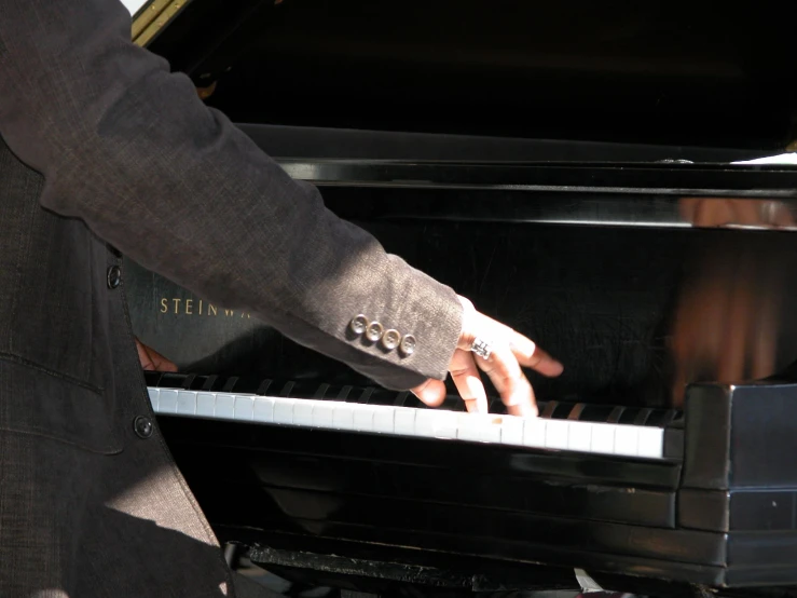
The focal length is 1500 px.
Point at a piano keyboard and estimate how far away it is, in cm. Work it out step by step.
Position in the image: (428, 420)
Edges: (152, 398), (661, 437)
Apparent size = sqrt((661 - 152)**2 + (437 - 398)**2) = 510 px
Physical size ~ 52.0 cm
Distance = focal length * physical size / apparent size = 1500 * 52.0 / 510 = 152.9 cm
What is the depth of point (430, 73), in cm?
207.4
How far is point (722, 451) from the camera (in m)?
1.399
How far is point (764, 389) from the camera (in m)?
1.405
